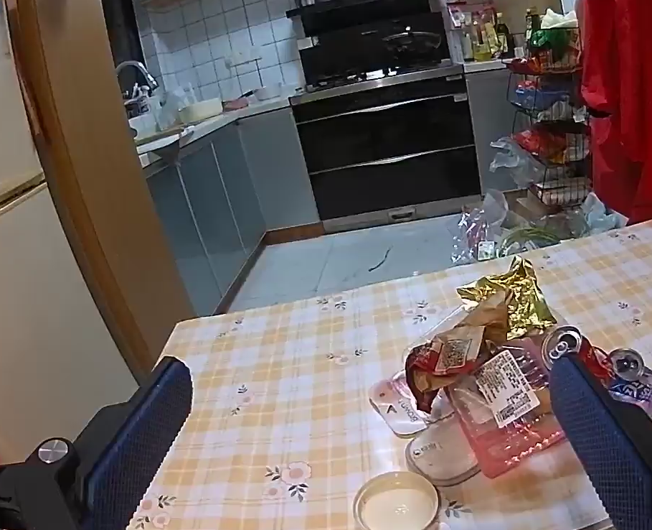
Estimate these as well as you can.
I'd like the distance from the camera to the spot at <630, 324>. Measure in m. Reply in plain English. That's 0.55 m.
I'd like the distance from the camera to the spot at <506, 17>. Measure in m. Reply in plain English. That's 1.86 m.
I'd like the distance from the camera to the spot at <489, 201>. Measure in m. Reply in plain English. That's 1.71 m.
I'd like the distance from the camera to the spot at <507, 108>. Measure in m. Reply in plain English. That's 1.98 m.
